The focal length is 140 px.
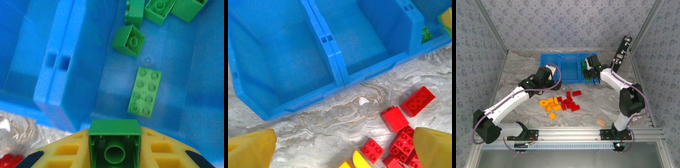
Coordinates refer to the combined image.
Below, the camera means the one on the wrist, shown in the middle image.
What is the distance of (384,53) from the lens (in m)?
0.327

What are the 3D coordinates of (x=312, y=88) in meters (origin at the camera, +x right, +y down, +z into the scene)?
(-0.065, 0.009, 0.305)

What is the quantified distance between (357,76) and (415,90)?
0.148 metres

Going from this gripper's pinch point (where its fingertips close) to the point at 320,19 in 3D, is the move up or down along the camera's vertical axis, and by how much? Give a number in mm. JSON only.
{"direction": "up", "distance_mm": 143}

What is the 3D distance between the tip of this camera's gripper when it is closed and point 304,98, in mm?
165

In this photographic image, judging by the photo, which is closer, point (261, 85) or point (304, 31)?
point (261, 85)

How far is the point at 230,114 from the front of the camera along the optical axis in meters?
0.293

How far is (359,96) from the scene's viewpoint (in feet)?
0.990

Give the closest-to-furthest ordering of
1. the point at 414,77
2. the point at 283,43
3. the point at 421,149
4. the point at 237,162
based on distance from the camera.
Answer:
1. the point at 237,162
2. the point at 421,149
3. the point at 414,77
4. the point at 283,43

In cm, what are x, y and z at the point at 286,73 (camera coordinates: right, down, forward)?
(-12.8, -2.6, 31.7)

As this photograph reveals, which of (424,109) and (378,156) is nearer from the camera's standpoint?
(378,156)

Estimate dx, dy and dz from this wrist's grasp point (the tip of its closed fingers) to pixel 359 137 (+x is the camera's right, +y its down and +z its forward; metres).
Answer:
(0.034, 0.072, 0.183)

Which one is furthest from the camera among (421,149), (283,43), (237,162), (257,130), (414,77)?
(283,43)

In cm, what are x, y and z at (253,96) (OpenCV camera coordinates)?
(-13.9, 2.0, 21.6)

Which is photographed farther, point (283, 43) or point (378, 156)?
point (283, 43)

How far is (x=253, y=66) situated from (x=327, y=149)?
8.37 inches

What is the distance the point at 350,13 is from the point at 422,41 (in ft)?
0.631

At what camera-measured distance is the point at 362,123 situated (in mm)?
284

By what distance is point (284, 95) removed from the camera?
0.987 ft

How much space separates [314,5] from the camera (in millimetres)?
240

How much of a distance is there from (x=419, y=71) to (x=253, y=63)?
35.8 centimetres

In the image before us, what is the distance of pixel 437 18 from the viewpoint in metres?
0.342

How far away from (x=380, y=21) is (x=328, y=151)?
0.979 feet

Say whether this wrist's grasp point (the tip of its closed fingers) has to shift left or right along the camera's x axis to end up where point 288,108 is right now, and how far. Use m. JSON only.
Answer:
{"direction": "left", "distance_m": 0.094}

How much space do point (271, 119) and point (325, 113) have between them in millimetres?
103

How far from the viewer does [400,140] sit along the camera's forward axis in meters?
0.254

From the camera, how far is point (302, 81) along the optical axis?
1.017 ft
